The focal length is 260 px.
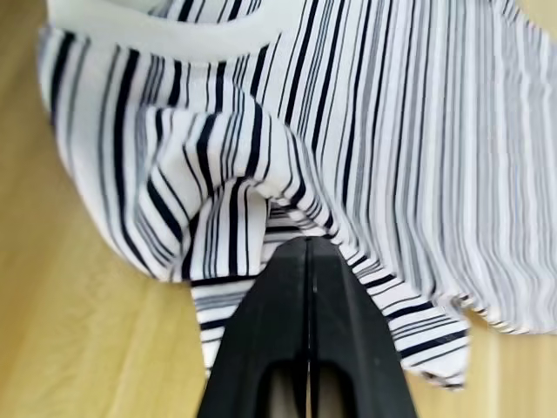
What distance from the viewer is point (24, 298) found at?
9.6 centimetres

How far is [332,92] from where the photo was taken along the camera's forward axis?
16.3cm

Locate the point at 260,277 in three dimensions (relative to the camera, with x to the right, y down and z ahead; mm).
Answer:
(-6, 14, 70)

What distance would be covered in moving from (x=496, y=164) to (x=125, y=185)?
265 millimetres

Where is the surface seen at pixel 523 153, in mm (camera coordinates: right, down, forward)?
(215, -62, 235)

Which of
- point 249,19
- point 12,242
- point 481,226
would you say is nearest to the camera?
point 12,242

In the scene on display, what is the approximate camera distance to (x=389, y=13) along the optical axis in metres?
0.20

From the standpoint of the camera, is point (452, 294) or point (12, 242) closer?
point (12, 242)

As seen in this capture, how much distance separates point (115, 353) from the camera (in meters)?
0.10

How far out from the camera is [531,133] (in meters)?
0.24

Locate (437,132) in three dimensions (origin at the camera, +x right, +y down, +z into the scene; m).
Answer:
(0.114, -0.067, 0.196)

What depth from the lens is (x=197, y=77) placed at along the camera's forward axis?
128 millimetres

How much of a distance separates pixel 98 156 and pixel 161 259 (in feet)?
0.16

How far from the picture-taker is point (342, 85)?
0.549ft

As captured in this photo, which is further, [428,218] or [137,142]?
[428,218]

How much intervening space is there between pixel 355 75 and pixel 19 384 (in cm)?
22.4

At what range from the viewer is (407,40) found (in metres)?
0.20

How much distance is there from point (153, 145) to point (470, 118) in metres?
0.24

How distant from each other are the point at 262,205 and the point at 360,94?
0.11 metres

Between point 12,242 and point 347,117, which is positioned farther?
point 347,117

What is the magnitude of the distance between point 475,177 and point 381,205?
3.93 inches

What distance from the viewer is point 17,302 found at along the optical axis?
9.5cm

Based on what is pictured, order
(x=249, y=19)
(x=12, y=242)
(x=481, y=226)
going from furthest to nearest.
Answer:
(x=481, y=226) → (x=249, y=19) → (x=12, y=242)
